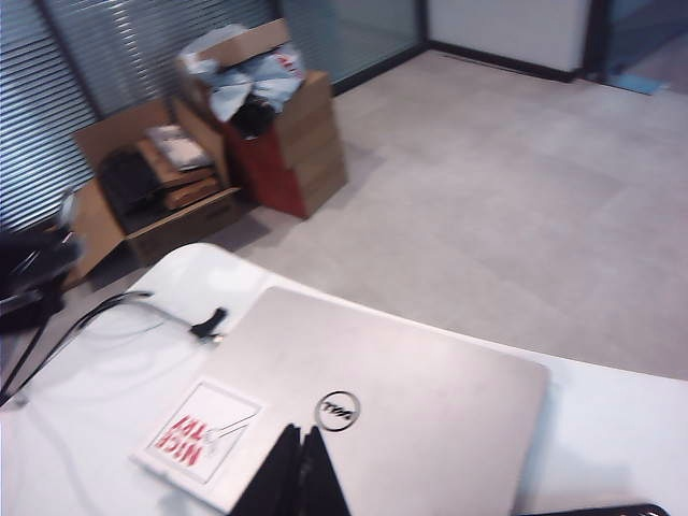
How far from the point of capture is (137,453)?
1.476 ft

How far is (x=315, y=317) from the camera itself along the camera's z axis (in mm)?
533

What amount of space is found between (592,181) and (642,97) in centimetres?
66.0

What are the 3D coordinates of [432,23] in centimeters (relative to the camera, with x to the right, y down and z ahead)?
(46.6, -132.0, 278.0)

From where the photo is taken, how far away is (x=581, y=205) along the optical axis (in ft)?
5.351

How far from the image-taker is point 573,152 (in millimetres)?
1865

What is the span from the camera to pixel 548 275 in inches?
56.33

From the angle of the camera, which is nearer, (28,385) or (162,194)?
(28,385)

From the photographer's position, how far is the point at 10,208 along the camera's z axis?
1914 mm

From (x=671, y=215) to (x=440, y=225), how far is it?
704mm

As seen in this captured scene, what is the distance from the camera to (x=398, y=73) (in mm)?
2722

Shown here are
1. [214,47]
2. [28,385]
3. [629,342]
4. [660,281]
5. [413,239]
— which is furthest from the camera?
[413,239]

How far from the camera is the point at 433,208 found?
176.5 cm

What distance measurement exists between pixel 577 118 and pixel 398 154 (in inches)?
29.48

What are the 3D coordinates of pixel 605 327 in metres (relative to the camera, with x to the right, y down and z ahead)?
(0.659, 0.183, 1.267)

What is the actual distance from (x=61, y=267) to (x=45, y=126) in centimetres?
193.0

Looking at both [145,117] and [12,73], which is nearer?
[12,73]
